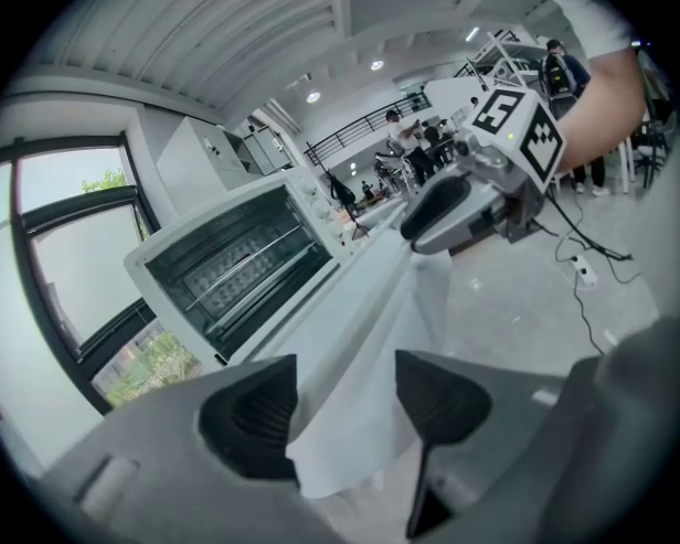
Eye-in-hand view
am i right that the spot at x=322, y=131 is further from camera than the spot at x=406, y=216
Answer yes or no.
yes
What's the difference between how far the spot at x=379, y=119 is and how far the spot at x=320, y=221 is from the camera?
around 430.8 cm
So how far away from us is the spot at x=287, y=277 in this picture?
around 37.6 cm
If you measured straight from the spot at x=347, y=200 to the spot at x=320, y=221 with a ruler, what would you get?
around 212.3 cm
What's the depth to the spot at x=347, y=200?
around 229.2 cm
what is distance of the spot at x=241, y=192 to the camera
around 26.9 cm
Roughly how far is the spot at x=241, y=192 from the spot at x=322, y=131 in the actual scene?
around 688.9 cm
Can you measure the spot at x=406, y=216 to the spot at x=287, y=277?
around 28.5 cm
